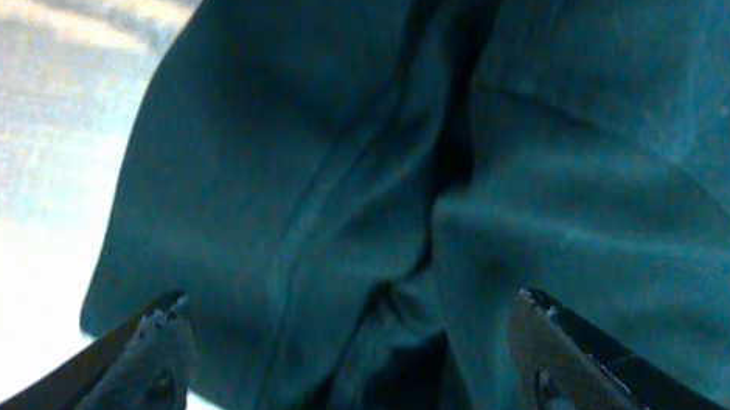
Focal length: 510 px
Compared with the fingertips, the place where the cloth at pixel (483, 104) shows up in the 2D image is higher.
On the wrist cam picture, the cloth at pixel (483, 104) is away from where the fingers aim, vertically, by 0.015 m up.
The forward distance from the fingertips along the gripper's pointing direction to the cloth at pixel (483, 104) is 0.069 m.
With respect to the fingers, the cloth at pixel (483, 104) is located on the right.
